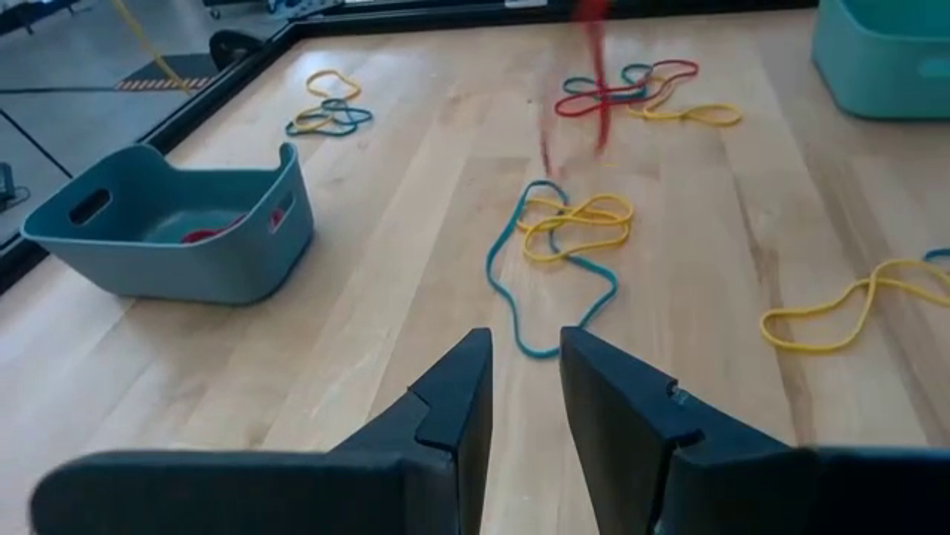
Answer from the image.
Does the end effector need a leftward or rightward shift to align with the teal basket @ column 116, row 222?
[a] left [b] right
a

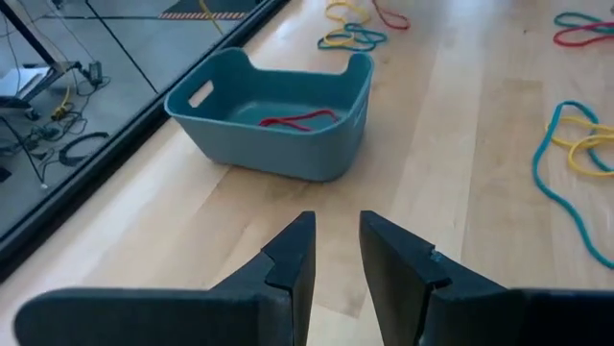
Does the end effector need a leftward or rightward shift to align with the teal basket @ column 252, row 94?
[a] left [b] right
a

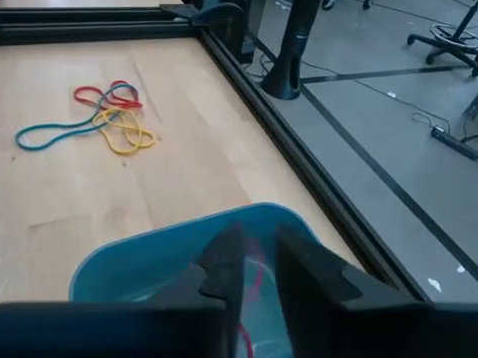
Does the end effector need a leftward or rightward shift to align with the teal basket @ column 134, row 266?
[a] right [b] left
b

